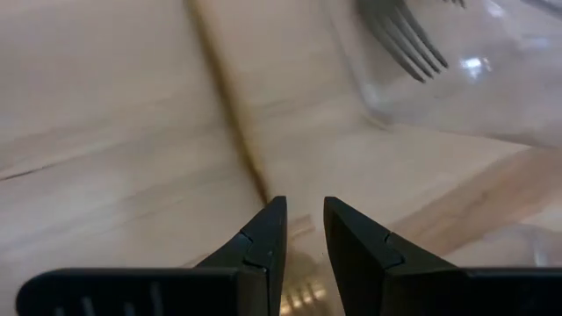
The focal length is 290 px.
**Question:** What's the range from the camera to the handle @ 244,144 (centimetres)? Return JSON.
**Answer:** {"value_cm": 13.7}

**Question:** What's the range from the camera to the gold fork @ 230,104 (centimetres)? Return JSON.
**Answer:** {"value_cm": 13.3}

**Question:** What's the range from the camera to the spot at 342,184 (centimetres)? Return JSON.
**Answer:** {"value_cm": 15.1}

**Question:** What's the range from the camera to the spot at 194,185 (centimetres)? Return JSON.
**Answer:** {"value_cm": 13.4}

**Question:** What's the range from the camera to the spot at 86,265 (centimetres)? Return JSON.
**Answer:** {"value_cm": 12.7}

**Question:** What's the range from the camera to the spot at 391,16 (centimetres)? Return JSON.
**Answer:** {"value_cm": 14.6}

